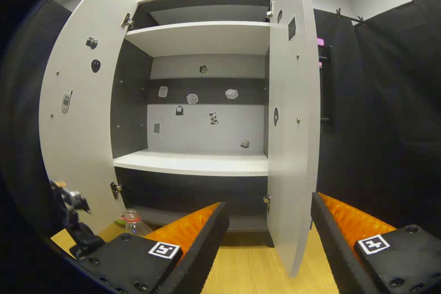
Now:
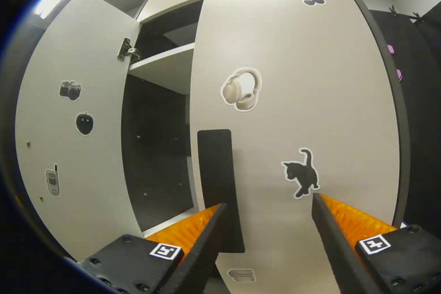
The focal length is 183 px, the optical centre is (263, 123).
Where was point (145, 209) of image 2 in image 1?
[117, 138]
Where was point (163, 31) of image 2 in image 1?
[150, 10]
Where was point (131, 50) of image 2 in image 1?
[130, 21]
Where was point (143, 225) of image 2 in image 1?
[114, 153]
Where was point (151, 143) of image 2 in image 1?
[128, 89]
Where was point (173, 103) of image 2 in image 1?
[145, 62]
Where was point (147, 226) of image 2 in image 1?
[116, 154]
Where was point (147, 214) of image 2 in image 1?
[117, 144]
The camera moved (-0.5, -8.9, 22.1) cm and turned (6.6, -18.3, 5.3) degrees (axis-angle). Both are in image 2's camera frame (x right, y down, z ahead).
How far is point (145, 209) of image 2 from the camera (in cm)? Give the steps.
Match in image 1: (117, 138)
Lens distortion: too large to triangulate
Depth ≈ 33.4 cm
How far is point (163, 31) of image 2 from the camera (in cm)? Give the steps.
Match in image 1: (150, 10)
Lens distortion: too large to triangulate
Depth ≈ 39.3 cm
